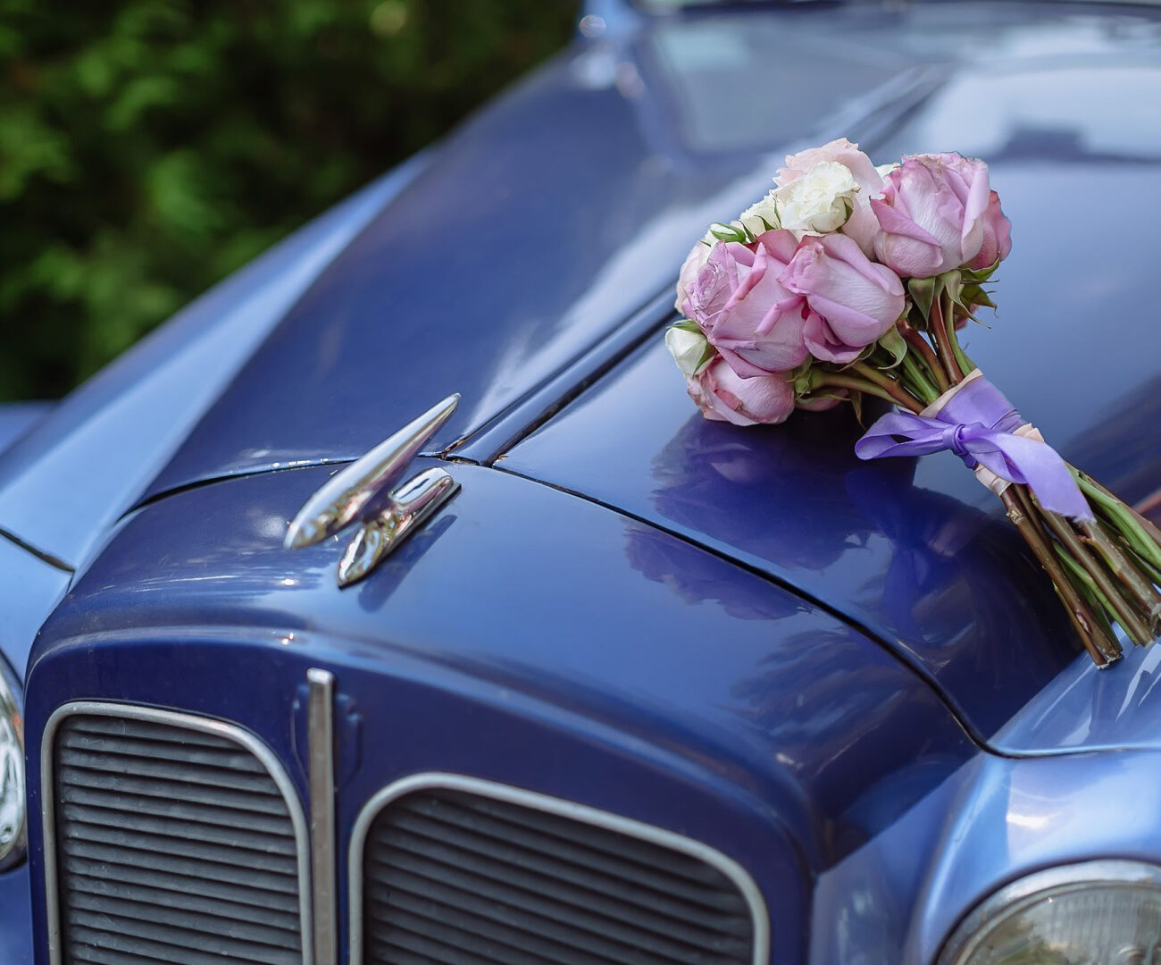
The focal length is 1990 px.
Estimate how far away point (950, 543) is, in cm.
102.4
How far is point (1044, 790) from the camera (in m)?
0.936
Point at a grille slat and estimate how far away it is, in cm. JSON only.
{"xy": [554, 898], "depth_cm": 96.1}
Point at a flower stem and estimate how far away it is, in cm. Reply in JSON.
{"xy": [1060, 578], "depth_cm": 101.3}
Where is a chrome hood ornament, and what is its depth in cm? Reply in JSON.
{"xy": [378, 497], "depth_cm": 99.3}
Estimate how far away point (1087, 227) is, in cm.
124.5
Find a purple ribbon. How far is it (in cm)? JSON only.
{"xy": [980, 444], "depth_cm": 101.0}
